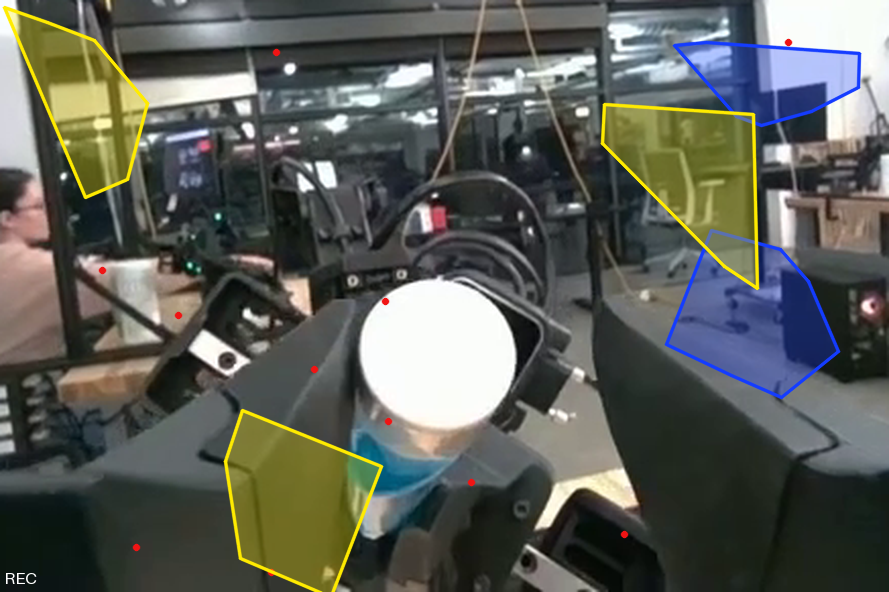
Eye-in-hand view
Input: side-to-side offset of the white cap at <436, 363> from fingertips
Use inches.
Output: Left: 0.4 inches
